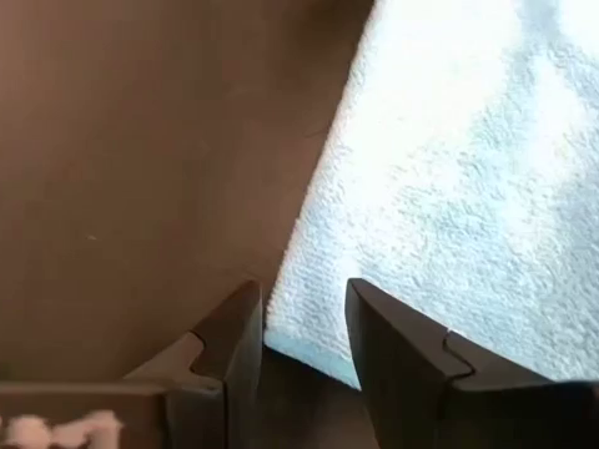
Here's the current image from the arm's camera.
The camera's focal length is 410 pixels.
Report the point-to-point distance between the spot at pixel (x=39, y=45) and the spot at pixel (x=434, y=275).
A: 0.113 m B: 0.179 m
B
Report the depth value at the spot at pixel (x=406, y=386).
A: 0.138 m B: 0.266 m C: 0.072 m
C
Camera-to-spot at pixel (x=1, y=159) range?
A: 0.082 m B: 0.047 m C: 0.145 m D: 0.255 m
C
